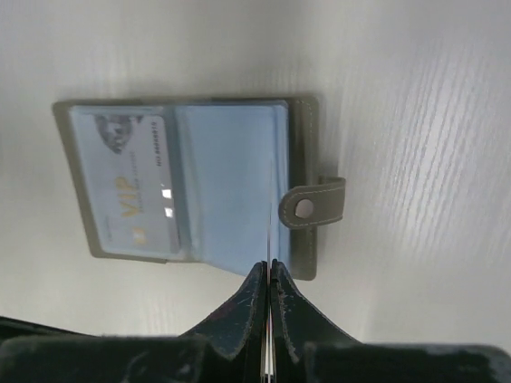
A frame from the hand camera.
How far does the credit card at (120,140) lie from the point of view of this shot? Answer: 20.4 cm.
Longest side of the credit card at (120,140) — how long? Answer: 9.3 cm.
